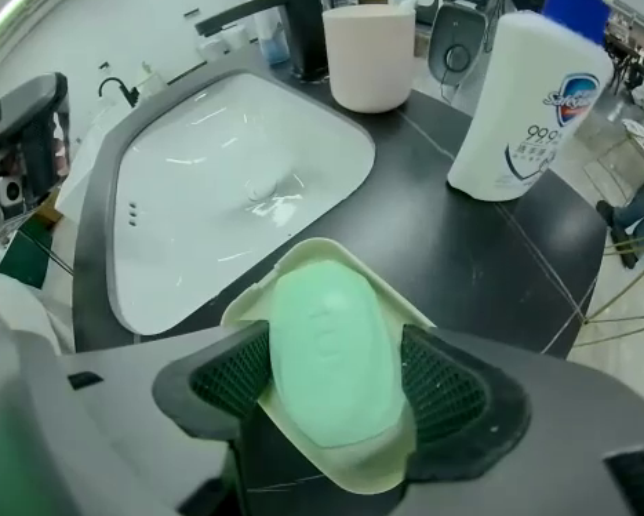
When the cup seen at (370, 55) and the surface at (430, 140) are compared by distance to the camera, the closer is the cup seen at (370, 55).
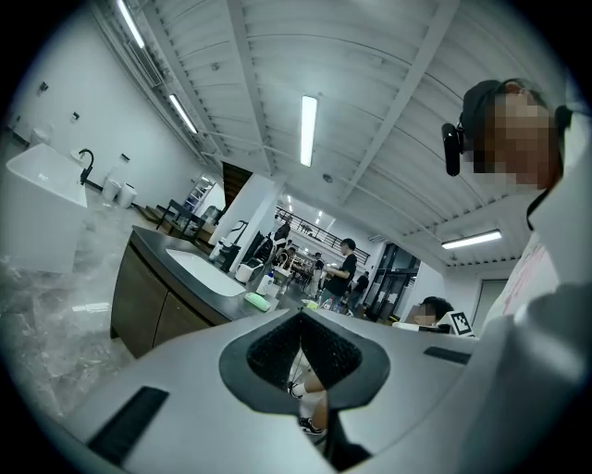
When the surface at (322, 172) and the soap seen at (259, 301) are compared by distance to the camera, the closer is the soap seen at (259, 301).
